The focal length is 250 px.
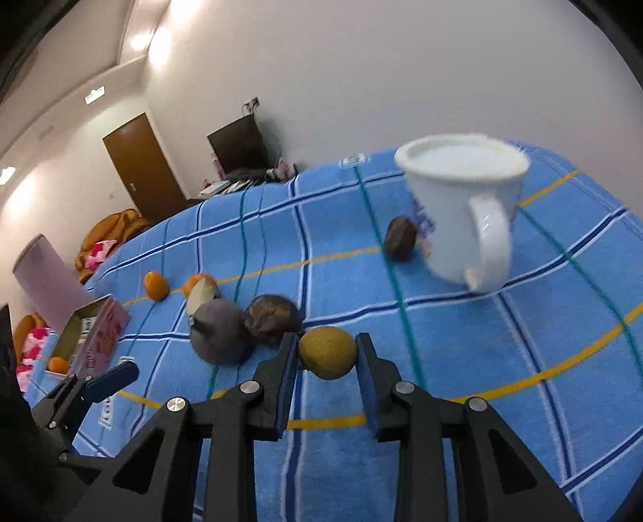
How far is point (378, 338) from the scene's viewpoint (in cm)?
16.1

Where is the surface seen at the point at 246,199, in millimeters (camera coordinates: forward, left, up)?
(305, 103, 102)

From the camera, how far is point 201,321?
15.0 centimetres

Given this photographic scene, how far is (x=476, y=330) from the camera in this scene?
0.142 metres

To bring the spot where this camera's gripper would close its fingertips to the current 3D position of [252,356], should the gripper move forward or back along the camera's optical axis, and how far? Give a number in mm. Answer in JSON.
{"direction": "forward", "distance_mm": 54}

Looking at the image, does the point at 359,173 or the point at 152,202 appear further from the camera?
the point at 152,202

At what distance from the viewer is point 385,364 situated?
0.296 ft

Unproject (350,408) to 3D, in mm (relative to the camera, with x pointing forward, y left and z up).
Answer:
(130, -16, -78)

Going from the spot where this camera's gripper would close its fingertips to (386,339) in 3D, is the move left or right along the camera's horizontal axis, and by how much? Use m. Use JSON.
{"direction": "right", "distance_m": 0.040}

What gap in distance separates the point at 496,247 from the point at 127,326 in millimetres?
421

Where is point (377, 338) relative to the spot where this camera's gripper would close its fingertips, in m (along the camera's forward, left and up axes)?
(0.033, -0.035, -0.005)

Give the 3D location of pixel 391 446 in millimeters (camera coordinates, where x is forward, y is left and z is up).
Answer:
(104, -35, -90)

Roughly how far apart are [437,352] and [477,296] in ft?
0.200

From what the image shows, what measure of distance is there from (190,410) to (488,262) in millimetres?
151

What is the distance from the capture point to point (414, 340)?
15.0 cm

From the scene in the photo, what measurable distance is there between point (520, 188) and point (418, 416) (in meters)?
0.145

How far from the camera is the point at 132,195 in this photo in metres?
3.114

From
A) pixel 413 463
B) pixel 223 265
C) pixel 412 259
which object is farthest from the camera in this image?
pixel 223 265

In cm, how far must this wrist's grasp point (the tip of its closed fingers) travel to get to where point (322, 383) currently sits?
3.9

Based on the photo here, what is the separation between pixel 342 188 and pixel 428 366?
8.04 inches

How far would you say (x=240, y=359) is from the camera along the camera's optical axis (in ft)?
0.600

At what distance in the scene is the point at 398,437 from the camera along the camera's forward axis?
0.063 meters

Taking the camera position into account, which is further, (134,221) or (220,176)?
(134,221)

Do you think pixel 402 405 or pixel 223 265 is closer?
pixel 402 405

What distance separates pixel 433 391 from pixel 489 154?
16.8 centimetres

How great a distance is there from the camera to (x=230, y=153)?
5.908 feet

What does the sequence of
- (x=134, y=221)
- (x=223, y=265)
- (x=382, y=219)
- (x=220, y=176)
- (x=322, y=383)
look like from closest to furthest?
(x=322, y=383) < (x=382, y=219) < (x=223, y=265) < (x=220, y=176) < (x=134, y=221)
